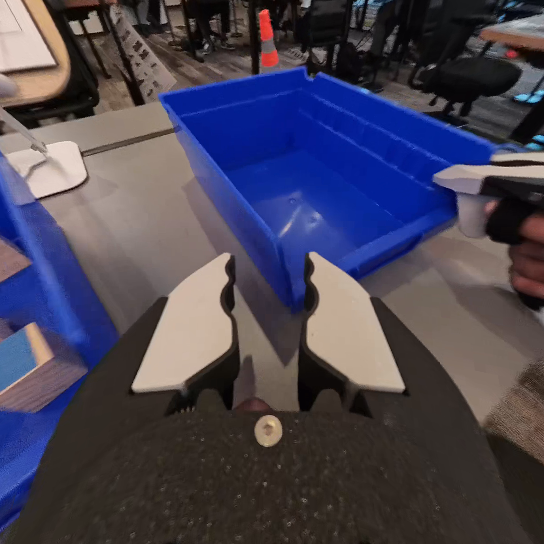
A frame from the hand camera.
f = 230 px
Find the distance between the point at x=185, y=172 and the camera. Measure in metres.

~0.357 metres

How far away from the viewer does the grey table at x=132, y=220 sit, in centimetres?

~29.3 centimetres

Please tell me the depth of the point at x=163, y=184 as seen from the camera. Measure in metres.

~0.341 metres

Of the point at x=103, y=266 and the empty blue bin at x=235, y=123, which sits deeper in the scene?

The empty blue bin at x=235, y=123

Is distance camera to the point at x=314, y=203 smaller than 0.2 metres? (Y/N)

N

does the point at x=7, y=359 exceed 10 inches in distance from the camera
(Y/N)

N

